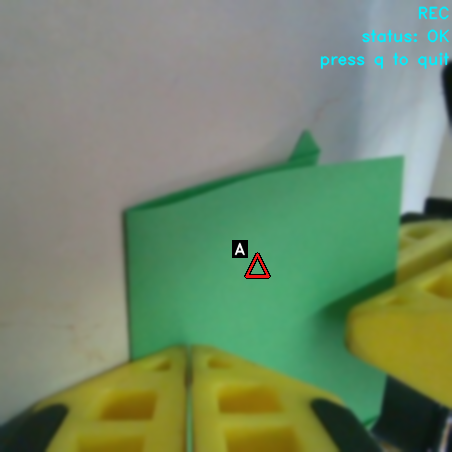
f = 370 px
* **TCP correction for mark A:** 0.7 in to the right; 0.8 in up
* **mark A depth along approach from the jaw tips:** 0.6 in
